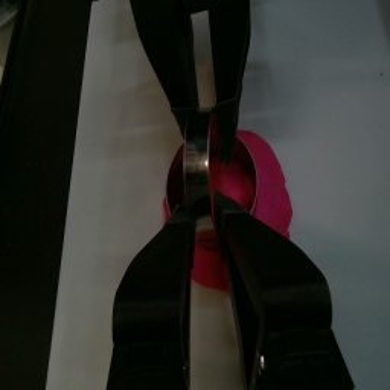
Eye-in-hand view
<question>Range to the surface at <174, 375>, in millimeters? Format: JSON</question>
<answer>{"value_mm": 65}</answer>
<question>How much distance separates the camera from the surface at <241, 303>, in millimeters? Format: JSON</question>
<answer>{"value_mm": 112}</answer>
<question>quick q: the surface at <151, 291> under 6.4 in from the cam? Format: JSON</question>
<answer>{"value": true}</answer>
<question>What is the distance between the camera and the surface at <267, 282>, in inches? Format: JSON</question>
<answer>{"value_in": 2.9}</answer>
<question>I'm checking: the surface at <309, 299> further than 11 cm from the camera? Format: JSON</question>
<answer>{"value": false}</answer>
